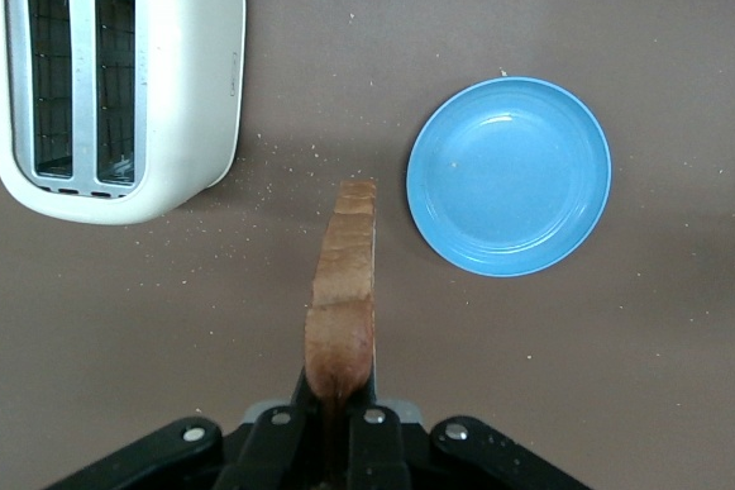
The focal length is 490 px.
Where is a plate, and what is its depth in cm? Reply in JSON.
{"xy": [510, 162], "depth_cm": 49.0}
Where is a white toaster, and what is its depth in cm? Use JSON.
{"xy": [114, 4], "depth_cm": 32.1}
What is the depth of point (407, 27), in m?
0.463
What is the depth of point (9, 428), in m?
0.561
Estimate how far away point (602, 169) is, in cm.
47.7
